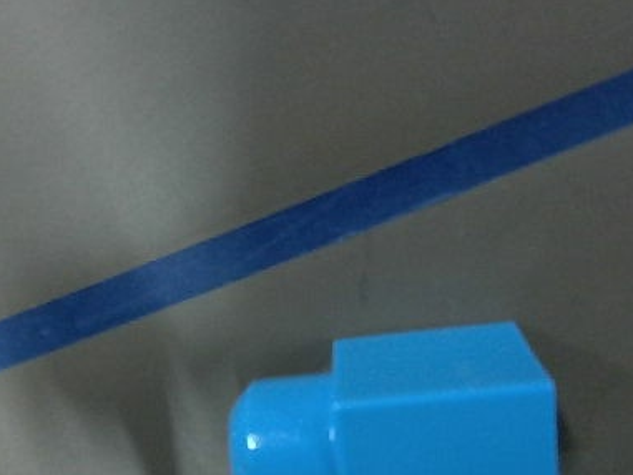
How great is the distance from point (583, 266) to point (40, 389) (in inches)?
4.43

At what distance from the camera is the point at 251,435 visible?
13.3cm

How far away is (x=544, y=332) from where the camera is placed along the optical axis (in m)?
0.156

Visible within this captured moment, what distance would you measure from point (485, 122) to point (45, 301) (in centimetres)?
9.2

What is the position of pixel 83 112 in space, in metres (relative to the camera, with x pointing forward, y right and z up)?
(0.143, -0.043, 0.023)

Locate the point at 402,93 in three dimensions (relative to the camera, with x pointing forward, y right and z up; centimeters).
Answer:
(14.3, 1.6, 2.7)

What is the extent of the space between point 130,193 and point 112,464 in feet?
0.192

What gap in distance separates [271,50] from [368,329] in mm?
57

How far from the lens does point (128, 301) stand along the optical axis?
152 millimetres

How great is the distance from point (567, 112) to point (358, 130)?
1.55 inches

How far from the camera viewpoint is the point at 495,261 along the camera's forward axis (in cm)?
15.2

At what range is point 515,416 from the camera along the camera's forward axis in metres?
0.123

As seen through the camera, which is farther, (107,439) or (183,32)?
(107,439)

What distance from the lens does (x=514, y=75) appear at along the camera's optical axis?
143 millimetres

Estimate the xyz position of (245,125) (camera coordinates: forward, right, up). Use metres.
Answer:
(0.144, -0.013, 0.021)

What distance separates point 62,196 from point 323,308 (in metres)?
0.054

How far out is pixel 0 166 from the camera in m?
0.145

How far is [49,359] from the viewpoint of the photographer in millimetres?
156

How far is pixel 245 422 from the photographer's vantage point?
13.5cm

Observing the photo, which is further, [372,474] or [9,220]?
[9,220]
